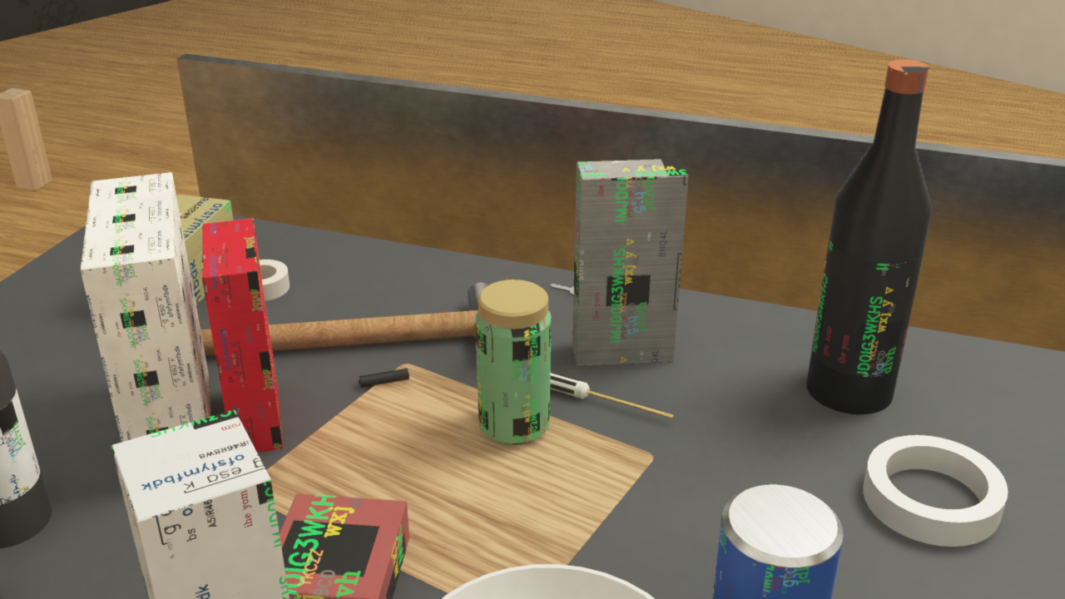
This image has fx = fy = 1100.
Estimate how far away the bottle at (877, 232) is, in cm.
93.8
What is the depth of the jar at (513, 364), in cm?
91.9
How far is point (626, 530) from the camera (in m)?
0.83
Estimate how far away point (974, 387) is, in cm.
99.3
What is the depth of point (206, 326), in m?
1.08
